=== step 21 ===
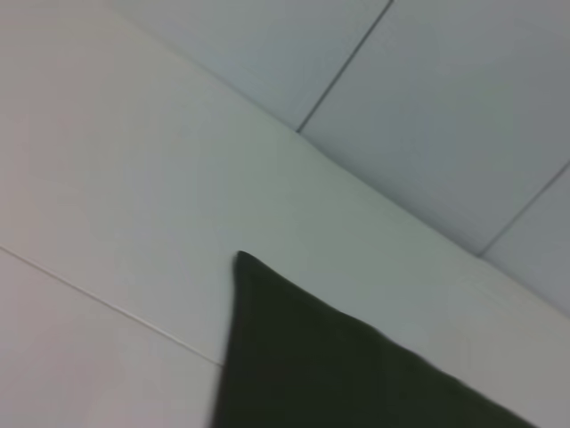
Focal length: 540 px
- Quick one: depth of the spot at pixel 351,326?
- 16.9 inches
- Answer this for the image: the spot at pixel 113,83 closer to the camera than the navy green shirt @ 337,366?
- No
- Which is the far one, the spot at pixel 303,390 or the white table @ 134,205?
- The white table @ 134,205
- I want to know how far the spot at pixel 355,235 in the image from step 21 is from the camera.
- 24.9 inches
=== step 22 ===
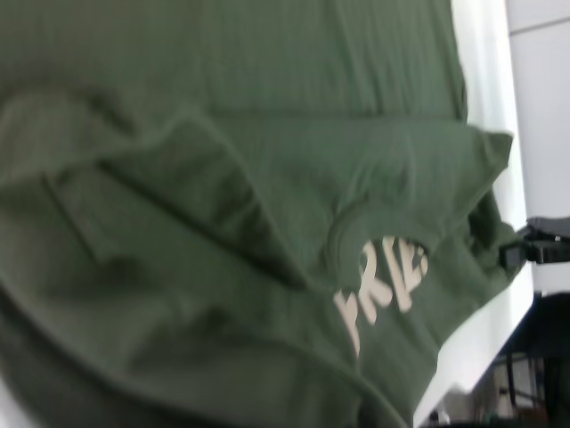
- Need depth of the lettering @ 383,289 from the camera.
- 14.2 inches
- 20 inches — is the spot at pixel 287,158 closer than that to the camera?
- Yes
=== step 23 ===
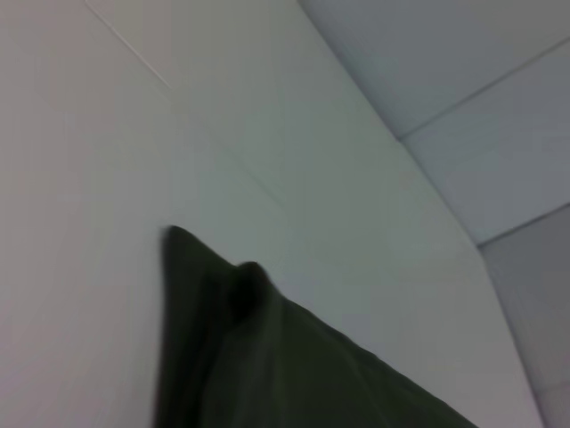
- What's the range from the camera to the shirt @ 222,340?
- 11.5 inches
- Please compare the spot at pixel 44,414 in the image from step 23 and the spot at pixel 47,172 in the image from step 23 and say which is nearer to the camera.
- The spot at pixel 44,414 in the image from step 23
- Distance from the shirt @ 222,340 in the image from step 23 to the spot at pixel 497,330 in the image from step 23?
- 31.5 inches
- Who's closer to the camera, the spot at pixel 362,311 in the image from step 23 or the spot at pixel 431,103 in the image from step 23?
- The spot at pixel 362,311 in the image from step 23
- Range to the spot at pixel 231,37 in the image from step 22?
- 9.7 inches
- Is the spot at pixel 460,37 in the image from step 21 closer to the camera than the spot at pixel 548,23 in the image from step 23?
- Yes
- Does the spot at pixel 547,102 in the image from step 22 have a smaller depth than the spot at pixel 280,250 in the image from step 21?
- No
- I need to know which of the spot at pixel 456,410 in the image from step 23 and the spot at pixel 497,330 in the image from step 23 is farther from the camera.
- The spot at pixel 497,330 in the image from step 23
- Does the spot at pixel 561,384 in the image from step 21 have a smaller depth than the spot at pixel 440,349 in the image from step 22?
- No
